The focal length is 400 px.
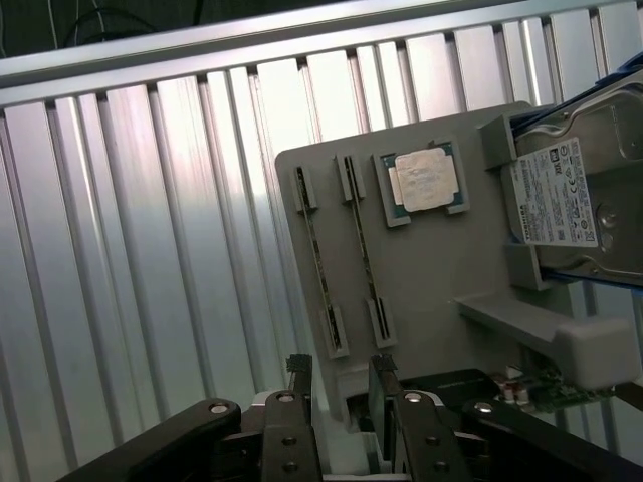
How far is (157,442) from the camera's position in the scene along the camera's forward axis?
0.085 meters

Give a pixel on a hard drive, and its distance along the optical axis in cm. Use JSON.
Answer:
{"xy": [574, 197], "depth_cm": 22.4}

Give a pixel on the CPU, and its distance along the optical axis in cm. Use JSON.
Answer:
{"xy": [424, 181], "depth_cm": 29.3}

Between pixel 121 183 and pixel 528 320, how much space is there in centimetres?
30.3

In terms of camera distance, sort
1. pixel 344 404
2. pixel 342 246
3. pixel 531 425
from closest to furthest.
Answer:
1. pixel 531 425
2. pixel 344 404
3. pixel 342 246

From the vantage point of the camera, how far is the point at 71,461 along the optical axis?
12.25 inches

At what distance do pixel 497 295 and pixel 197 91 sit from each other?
0.933 feet

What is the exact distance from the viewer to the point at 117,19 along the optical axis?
1135 mm

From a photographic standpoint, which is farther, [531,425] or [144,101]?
[144,101]

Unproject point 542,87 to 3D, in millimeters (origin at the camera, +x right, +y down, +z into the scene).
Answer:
(178, -127, 315)

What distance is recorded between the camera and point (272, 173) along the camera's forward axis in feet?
1.017

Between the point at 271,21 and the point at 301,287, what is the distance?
209 mm

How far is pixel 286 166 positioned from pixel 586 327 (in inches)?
8.55

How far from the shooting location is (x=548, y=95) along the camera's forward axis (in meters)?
0.315

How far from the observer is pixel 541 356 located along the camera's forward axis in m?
0.294

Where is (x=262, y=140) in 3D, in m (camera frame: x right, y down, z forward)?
(-0.045, -0.083, 0.310)

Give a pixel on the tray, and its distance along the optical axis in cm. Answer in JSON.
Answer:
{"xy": [443, 280], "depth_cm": 30.8}

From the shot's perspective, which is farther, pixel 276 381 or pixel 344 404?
pixel 276 381

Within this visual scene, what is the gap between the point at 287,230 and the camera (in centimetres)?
31.1

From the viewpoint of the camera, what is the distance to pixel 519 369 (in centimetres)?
27.7
